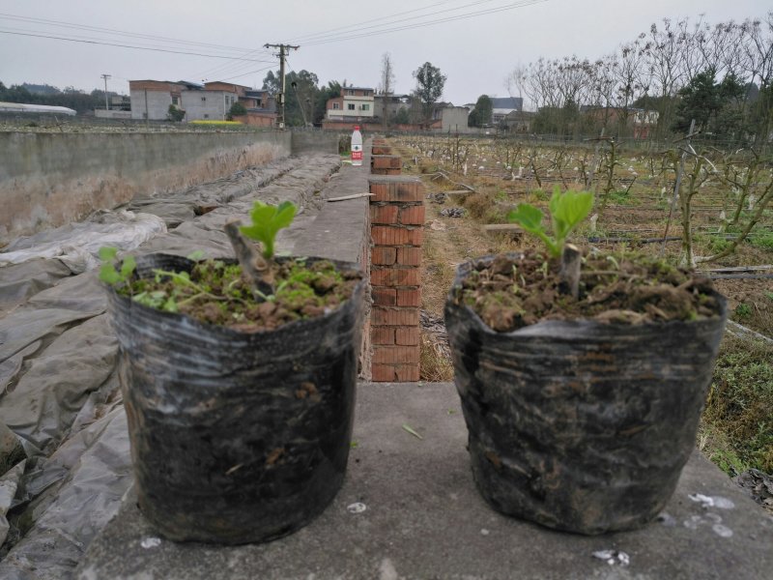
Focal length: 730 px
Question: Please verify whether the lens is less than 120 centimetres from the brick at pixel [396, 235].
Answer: No

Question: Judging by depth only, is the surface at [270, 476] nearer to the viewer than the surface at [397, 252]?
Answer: Yes

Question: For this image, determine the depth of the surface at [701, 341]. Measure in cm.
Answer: 97.6 centimetres.

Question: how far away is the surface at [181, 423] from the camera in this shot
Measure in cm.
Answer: Roughly 98.4 centimetres from the viewpoint.

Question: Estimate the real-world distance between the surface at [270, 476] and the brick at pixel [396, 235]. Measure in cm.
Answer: About 167.8 centimetres.

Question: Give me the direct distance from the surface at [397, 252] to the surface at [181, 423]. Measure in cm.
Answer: About 167.9 centimetres.

